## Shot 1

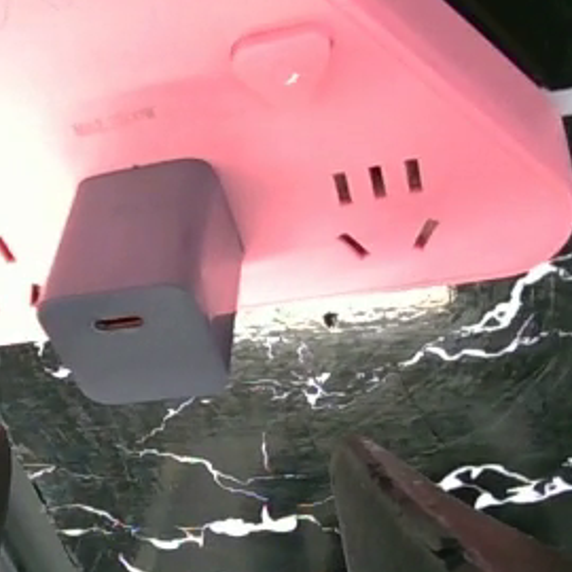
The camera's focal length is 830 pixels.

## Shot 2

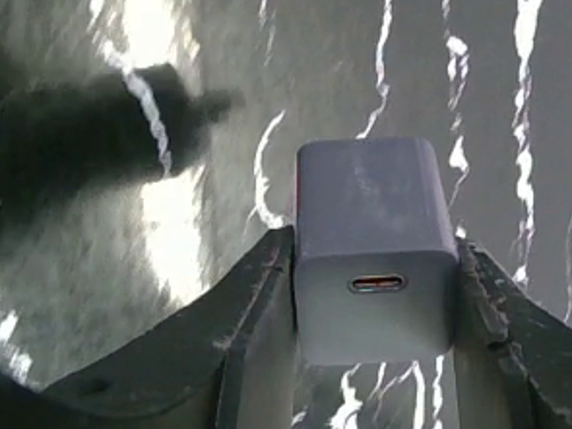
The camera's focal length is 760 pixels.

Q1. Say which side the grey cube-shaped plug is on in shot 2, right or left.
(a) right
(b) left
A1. (a) right

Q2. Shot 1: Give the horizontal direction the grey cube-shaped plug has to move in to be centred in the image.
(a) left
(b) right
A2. (b) right

